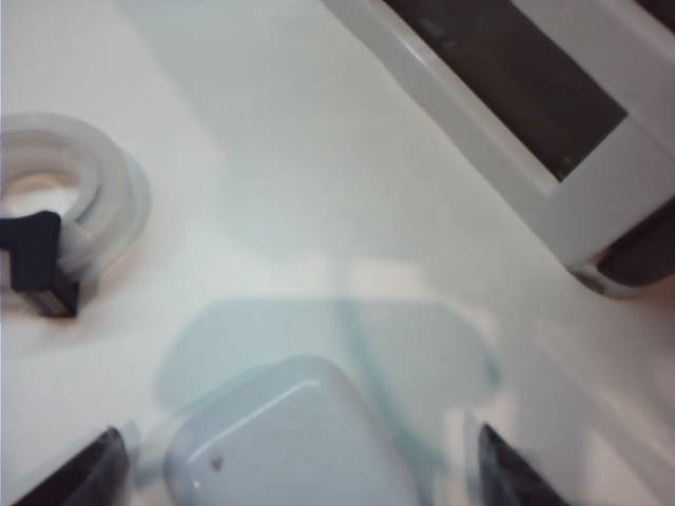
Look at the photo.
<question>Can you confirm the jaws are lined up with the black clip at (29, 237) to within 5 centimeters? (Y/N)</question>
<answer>N.</answer>
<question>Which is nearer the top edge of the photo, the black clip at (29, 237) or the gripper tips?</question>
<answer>The black clip at (29, 237) is closer to the top edge than the gripper tips.</answer>
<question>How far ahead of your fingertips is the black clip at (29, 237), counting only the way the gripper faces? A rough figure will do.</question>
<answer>0.03 meters more.</answer>
